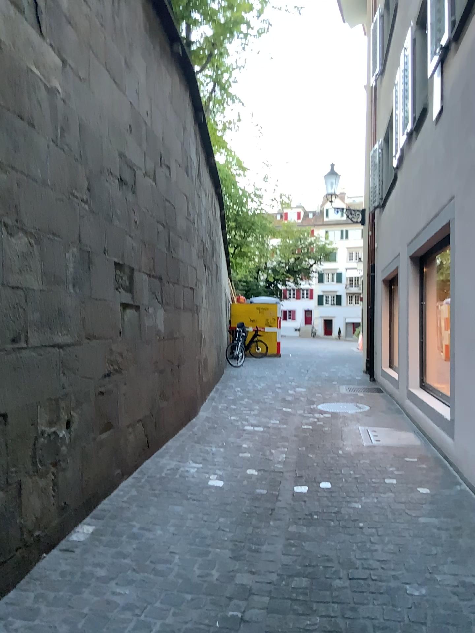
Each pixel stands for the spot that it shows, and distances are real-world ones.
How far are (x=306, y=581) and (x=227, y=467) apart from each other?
1851mm

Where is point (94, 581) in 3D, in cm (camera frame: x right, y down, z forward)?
(-68, 130, 252)

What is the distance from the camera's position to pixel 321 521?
10.6 ft

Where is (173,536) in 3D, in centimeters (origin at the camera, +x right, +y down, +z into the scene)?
(-36, 130, 301)

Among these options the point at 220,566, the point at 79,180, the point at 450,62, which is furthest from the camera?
the point at 450,62

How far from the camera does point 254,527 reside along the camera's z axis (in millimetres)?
3178

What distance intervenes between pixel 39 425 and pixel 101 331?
1017 mm

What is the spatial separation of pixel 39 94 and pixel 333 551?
2.94 m

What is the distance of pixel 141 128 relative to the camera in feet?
16.0

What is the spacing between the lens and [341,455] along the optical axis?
15.3ft

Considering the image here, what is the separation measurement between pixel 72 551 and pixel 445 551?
6.53ft

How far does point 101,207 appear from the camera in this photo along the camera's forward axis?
3688 millimetres

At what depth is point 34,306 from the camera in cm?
271

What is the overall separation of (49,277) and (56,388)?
61 cm

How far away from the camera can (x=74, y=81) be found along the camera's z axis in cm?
334

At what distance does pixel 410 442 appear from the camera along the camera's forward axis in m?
4.97

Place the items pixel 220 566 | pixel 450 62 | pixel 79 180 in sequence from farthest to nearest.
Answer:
pixel 450 62 → pixel 79 180 → pixel 220 566

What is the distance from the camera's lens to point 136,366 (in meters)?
4.39

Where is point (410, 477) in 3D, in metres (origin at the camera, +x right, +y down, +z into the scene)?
(1.32, 1.27, 3.99)

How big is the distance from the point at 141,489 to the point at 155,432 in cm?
125

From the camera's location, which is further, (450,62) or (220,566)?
(450,62)

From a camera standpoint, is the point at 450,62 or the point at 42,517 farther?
the point at 450,62
